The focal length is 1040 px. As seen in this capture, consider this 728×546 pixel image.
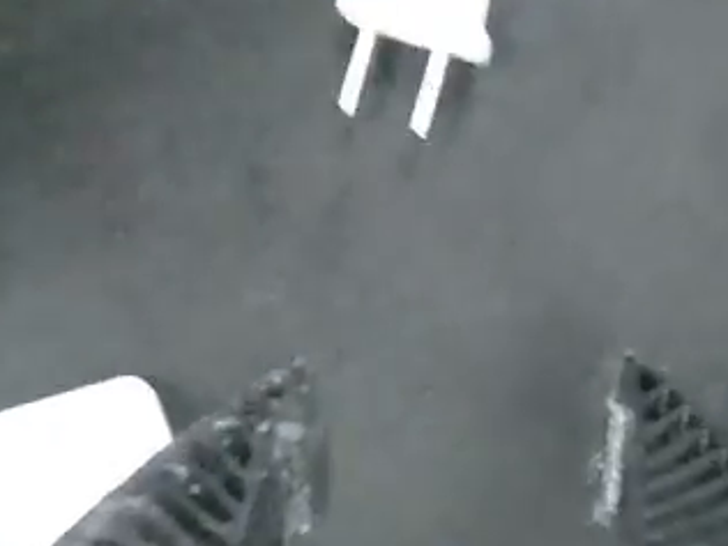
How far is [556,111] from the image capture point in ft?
0.604

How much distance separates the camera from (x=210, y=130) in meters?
0.182

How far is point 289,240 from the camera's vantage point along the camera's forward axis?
186mm

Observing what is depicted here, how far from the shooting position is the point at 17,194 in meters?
0.182

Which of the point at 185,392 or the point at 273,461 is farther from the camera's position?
the point at 185,392

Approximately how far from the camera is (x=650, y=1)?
18.1 cm

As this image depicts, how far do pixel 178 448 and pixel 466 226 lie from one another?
89 mm

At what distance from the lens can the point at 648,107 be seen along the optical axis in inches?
7.28

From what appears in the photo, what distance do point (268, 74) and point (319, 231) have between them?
0.029 meters

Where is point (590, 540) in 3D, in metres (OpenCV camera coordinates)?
(0.044, 0.052, 0.203)

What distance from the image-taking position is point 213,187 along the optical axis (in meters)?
0.184

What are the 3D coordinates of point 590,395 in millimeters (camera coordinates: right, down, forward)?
(43, 23, 196)

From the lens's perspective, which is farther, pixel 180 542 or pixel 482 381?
pixel 482 381

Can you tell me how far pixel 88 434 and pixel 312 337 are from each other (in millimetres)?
43

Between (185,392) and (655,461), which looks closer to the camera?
(655,461)

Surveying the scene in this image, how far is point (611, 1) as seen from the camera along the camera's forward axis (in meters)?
0.180

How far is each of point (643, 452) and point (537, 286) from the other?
0.082m

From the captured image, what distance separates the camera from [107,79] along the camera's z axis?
17.9 centimetres

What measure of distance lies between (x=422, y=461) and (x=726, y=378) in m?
0.060

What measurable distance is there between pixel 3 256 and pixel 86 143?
2.4 cm

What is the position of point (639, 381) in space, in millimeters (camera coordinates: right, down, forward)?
(33, 13, 125)
